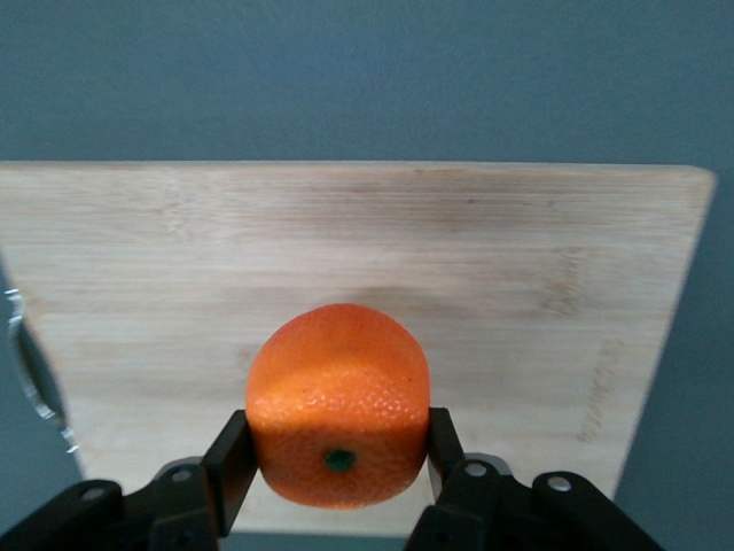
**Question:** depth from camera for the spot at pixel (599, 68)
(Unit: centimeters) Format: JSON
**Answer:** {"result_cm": 18.4}

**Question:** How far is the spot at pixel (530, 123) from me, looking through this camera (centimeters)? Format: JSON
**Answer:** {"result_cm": 19.3}

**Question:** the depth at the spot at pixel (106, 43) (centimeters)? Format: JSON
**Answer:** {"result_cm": 18.5}

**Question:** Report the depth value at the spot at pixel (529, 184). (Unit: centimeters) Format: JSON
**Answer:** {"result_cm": 19.3}

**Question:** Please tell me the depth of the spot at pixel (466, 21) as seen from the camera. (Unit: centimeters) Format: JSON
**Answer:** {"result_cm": 17.8}

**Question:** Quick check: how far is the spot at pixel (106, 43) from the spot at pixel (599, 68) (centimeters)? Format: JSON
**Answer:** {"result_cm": 20.7}

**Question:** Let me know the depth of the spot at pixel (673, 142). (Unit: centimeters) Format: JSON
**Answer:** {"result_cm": 19.5}

